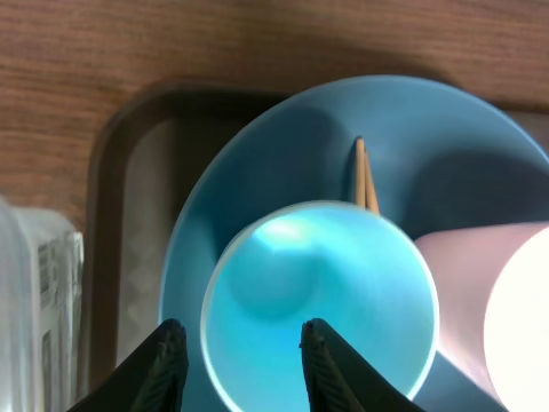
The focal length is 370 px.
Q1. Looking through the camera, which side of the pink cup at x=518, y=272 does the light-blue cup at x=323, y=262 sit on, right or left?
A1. left

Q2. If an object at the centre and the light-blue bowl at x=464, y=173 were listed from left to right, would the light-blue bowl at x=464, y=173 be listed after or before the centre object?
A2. after

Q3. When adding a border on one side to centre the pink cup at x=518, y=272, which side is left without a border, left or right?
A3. left

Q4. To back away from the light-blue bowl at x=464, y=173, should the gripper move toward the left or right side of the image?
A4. left

